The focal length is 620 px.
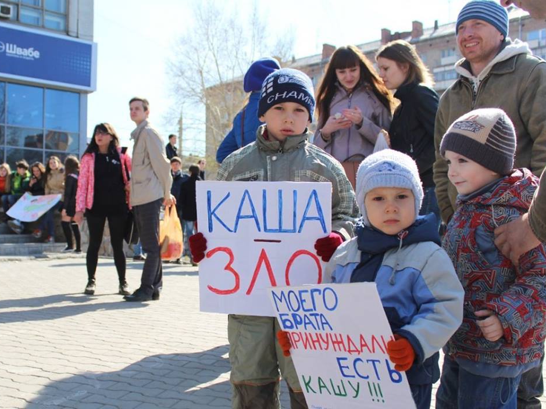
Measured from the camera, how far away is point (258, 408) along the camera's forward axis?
2.83m

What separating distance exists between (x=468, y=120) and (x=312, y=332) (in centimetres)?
113

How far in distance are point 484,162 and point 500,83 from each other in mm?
960

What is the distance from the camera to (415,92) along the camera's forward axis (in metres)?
4.22

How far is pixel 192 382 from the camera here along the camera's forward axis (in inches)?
162

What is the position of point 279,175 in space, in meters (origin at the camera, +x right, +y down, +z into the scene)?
(0.03, -0.14, 2.92)

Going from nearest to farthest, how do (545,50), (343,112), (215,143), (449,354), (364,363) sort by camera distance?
(364,363) → (449,354) → (343,112) → (215,143) → (545,50)

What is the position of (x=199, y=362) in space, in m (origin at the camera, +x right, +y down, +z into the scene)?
(-0.55, 1.19, 4.64)

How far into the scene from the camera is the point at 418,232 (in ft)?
7.70

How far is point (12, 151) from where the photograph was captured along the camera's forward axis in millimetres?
21439

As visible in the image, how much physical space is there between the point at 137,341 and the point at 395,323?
349cm

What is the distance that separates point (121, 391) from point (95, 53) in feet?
71.2

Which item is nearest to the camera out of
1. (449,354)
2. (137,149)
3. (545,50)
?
(449,354)

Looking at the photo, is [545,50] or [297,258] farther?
[545,50]

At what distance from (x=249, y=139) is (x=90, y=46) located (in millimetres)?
20918

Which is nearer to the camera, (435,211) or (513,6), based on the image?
(513,6)

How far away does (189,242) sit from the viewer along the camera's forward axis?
2831 mm

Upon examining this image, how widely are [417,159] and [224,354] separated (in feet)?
7.04

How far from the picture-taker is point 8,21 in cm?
2138

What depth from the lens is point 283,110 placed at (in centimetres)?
300

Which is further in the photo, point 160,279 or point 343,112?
point 160,279

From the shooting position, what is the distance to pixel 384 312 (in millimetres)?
2066

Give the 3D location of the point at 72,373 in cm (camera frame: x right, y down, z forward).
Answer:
(-138, 117, 427)
